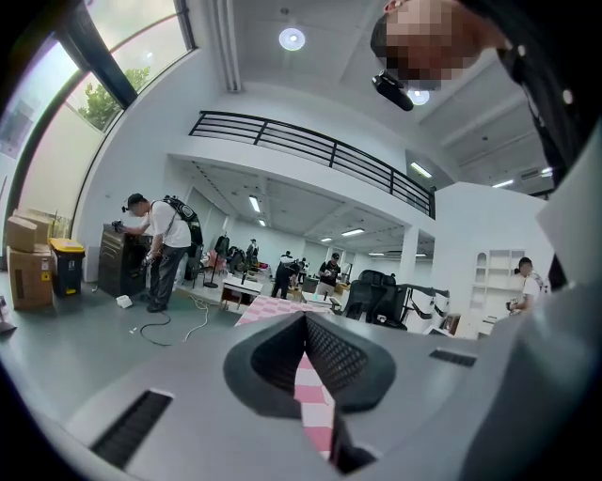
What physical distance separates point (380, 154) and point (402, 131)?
1.432m

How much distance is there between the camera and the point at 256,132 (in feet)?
7.744

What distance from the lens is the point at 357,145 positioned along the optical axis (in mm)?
2812

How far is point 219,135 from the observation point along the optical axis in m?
2.254

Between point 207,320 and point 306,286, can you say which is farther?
point 306,286

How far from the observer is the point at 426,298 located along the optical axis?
5.605 ft

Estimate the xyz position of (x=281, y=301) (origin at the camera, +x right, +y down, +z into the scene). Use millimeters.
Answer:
(-158, 474, 1053)

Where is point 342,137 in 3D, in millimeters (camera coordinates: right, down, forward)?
(941, -2382, 2752)

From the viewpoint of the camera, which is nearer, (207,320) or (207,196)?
(207,320)

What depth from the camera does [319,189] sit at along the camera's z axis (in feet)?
7.887

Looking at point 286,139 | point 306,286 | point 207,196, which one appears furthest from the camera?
point 306,286

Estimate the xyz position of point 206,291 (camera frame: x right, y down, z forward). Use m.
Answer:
(-2.317, 1.237, 2.949)

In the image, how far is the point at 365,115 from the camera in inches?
113.09

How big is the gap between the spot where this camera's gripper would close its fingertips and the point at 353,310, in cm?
176.5

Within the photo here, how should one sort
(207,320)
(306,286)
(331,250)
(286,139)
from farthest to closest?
(331,250)
(306,286)
(286,139)
(207,320)

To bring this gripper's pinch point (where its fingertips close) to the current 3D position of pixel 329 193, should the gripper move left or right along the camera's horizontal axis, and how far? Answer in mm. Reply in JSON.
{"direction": "right", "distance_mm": 491}

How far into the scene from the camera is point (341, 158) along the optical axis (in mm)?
2635

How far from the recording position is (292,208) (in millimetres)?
4311

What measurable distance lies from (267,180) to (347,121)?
252.2cm

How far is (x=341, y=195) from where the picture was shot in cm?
241.0

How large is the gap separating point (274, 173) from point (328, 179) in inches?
37.41

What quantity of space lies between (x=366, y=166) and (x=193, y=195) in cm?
455.8

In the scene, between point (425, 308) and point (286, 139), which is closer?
point (425, 308)

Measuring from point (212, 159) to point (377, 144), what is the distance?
377.0cm

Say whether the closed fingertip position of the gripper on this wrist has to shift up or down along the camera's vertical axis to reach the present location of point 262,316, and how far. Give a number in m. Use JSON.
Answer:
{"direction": "down", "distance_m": 0.368}

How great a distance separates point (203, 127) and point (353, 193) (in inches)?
136.32

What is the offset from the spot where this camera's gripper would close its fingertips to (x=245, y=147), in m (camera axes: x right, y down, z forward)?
(-0.994, -1.720, 2.021)
